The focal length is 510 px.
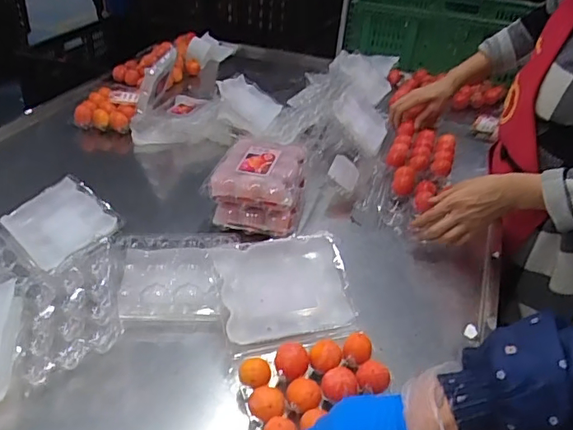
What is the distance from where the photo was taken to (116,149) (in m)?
1.15

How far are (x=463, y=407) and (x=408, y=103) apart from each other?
2.879 ft

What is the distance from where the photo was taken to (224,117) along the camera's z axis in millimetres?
1104

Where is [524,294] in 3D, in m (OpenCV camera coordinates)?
(0.427, 0.144, 0.931)

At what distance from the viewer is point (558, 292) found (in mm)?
896

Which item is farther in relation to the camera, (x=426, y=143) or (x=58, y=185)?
(x=426, y=143)

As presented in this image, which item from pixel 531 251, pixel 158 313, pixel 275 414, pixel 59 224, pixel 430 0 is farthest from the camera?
pixel 430 0

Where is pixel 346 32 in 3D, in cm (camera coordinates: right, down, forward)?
(17.7, -54.7, 159.0)

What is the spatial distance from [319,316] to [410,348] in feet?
0.45

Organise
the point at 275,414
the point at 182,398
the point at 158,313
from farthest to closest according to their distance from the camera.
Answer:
the point at 158,313, the point at 182,398, the point at 275,414

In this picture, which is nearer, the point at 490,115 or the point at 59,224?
the point at 59,224

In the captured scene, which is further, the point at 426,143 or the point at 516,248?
the point at 426,143

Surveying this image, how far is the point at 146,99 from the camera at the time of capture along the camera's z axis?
43.68 inches

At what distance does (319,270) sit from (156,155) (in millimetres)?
552

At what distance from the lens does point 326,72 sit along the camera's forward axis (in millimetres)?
1501

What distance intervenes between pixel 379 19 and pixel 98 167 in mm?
918

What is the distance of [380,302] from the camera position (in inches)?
31.19

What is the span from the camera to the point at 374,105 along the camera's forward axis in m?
1.29

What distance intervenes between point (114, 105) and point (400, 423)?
94.2 centimetres

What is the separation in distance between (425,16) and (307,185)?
87.7cm

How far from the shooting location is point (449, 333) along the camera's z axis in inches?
29.34

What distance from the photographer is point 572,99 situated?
2.604 ft

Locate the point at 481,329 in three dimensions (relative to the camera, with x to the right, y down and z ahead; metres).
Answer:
(0.282, 0.167, 0.745)
